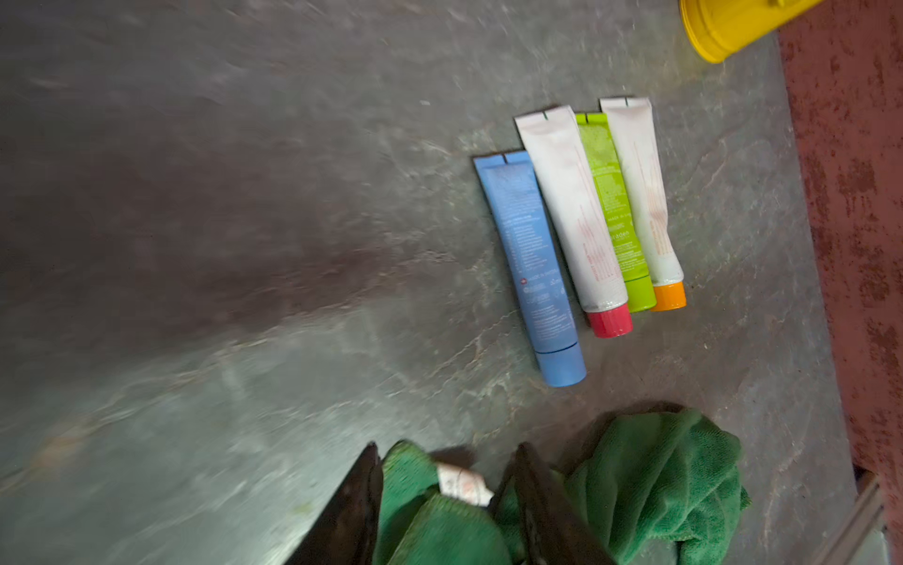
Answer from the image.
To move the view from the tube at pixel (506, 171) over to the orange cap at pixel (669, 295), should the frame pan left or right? right
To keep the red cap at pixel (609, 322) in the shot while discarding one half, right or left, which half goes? left
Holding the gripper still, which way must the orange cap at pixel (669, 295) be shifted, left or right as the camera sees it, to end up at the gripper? left
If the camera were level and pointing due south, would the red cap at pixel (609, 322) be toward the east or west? west
